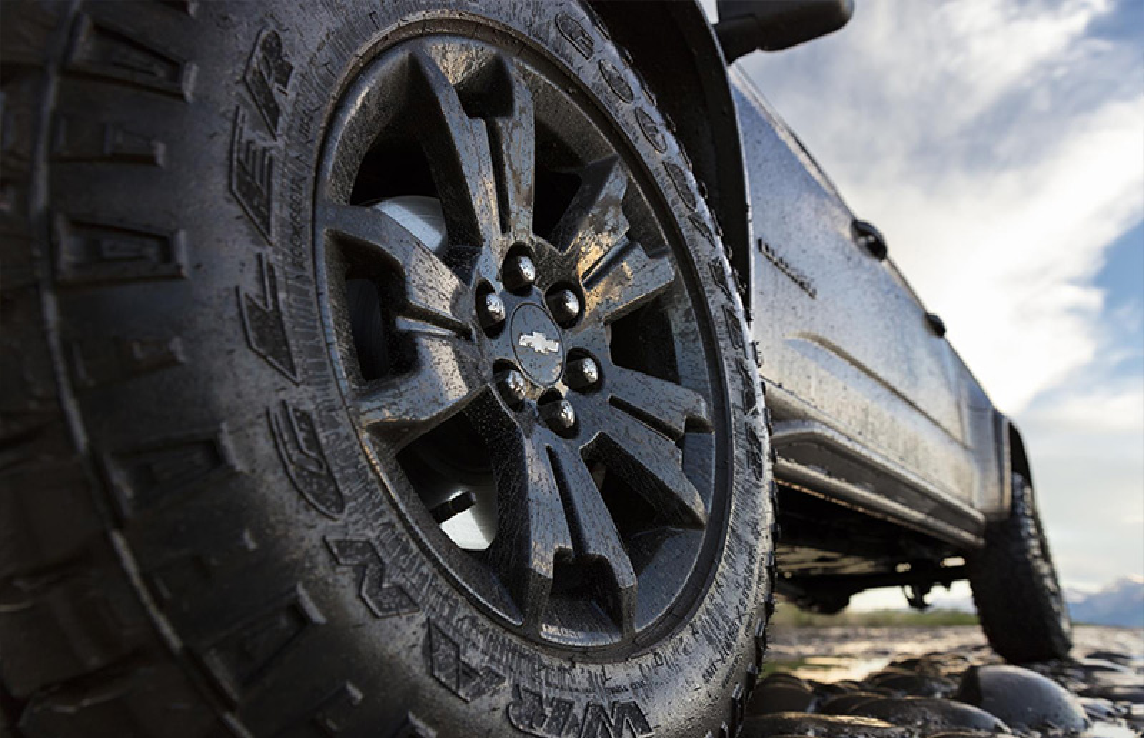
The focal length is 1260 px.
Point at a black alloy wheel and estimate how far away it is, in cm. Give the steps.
Location: (521, 341)
Opposite edges: (405, 45), (628, 641)
Size in the image = √((628 − 405)² + (641 − 45)²) = 636 px
True size ≈ 50.5 cm
Distance from the camera = focal length × true size / size in the image = 1260 × 50.5 / 636 = 100.0 cm
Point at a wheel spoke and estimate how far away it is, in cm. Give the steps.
Location: (454, 153)
Opposite edges: (419, 50), (485, 243)
Size in the image = √((485 − 419)² + (243 − 50)²) = 204 px
True size ≈ 15.5 cm
Distance from the camera = focal length × true size / size in the image = 1260 × 15.5 / 204 = 95.7 cm
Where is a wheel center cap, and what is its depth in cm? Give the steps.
Location: (536, 343)
Opposite edges: (524, 305), (549, 384)
Size in the image = √((549 − 524)² + (384 − 305)²) = 83 px
True size ≈ 6.5 cm
Distance from the camera = focal length × true size / size in the image = 1260 × 6.5 / 83 = 98.7 cm
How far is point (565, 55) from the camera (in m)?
1.078
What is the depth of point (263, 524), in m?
0.719
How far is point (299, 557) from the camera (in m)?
0.729
